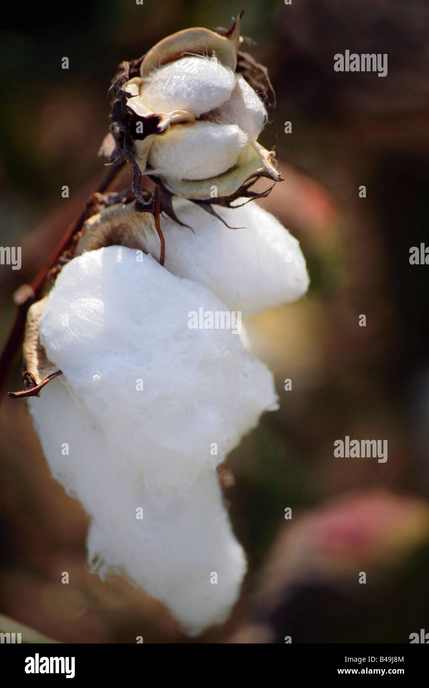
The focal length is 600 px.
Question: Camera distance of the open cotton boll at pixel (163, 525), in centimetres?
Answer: 14.9

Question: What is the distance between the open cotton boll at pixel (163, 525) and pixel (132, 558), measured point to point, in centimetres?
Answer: 1.2

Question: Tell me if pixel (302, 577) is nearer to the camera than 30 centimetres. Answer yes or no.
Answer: yes

